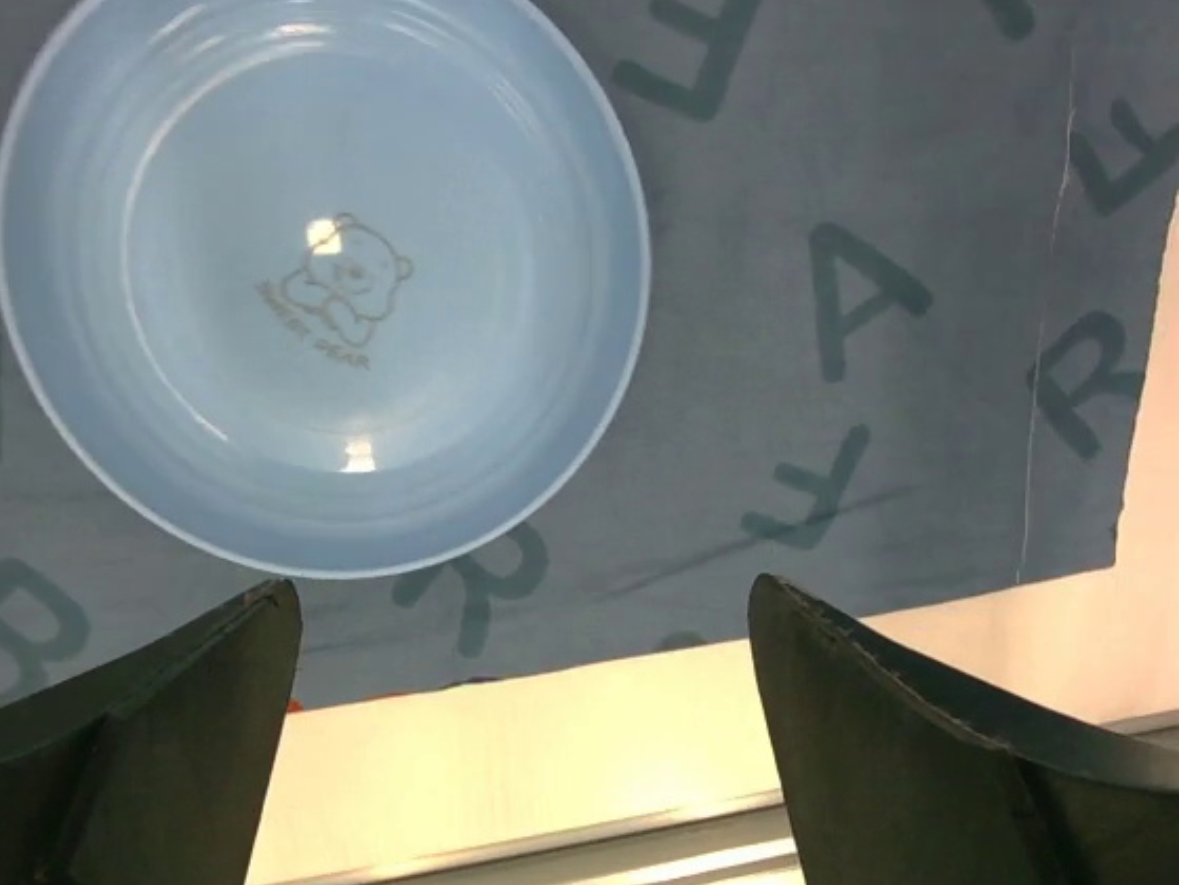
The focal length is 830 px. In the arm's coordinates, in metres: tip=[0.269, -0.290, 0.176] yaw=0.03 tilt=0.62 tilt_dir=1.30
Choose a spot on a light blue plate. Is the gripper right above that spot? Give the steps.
Light blue plate: pixel (321, 243)
Where the gripper would land: (435, 429)
Offset right in the image ≈ -0.036 m
Offset up in the image ≈ 0.065 m
Image right, in the arm's axes = (cos(yaw), sin(yaw)) = (cos(0.03), sin(0.03)) = (1.000, 0.030)
Image up, in the arm's axes = (-sin(yaw), cos(yaw)) = (-0.030, 1.000)
Move = offset right × image right + offset up × image up = -0.036 × (1.000, 0.030) + 0.065 × (-0.030, 1.000) = (-0.038, 0.064) m
Goal = tip + move = (0.269, -0.290) + (-0.038, 0.064) = (0.231, -0.226) m
Distance to move = √((-0.038)² + 0.064²) = 0.074 m
Lined up (within 0.02 m)? 0.074 ≥ 0.02, so no
